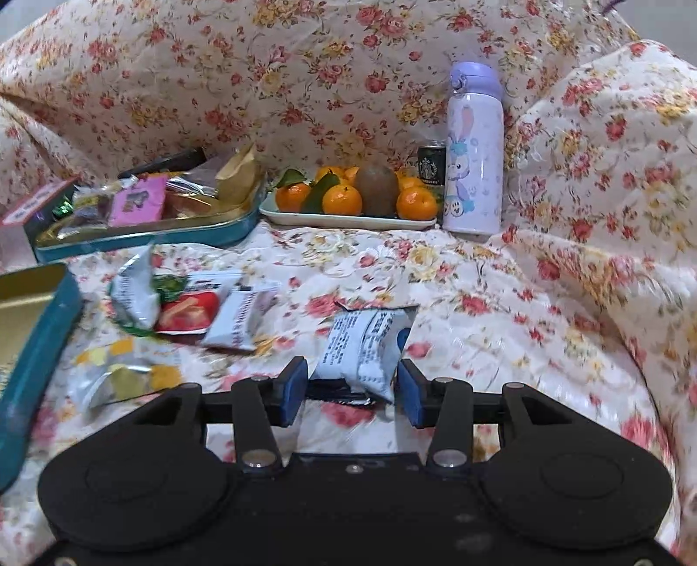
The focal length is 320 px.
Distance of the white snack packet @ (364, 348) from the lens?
around 0.137 metres
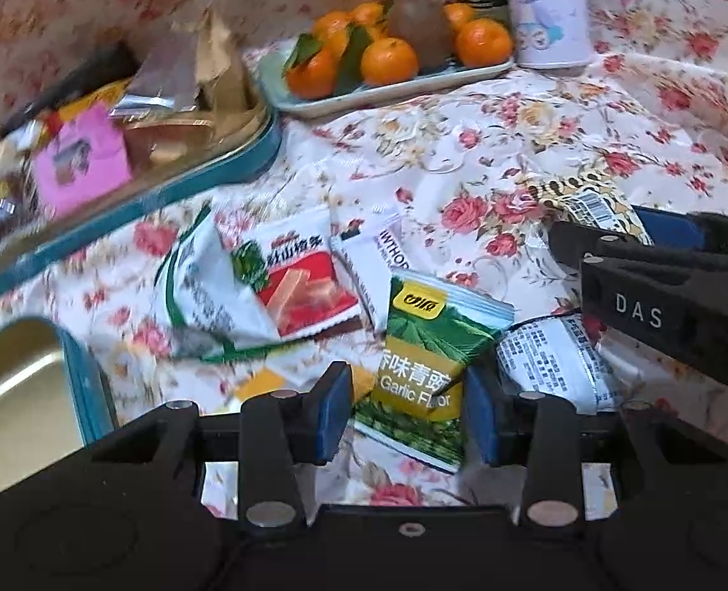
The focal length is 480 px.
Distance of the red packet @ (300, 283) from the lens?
around 0.216 metres
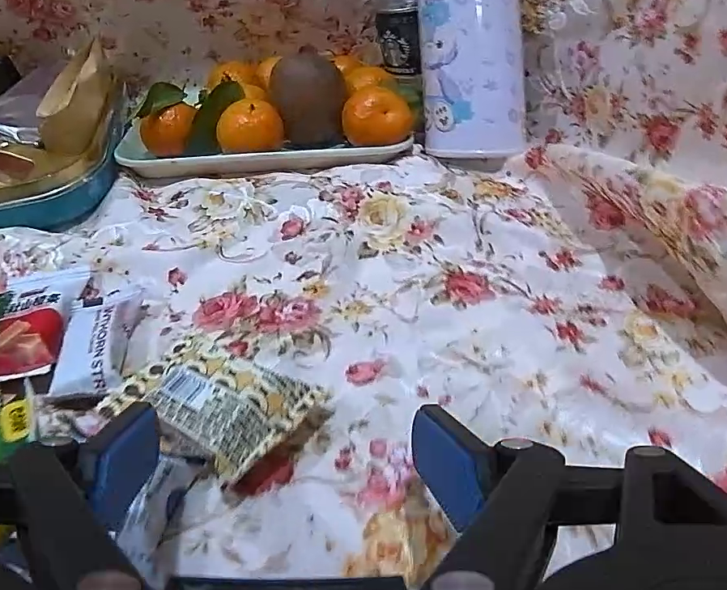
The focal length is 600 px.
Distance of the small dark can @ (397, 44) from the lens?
around 0.384 metres
